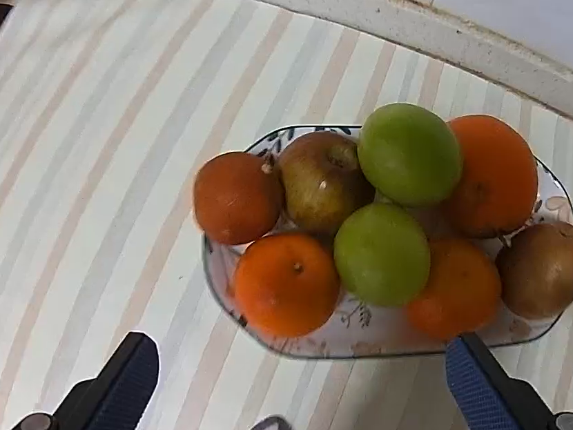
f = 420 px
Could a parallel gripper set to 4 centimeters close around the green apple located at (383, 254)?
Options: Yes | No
No
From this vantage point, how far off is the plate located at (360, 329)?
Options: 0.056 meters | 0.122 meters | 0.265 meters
0.265 meters
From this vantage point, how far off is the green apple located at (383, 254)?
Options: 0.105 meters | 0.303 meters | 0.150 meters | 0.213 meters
0.213 meters
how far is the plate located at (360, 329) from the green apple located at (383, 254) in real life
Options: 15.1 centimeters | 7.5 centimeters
7.5 centimeters
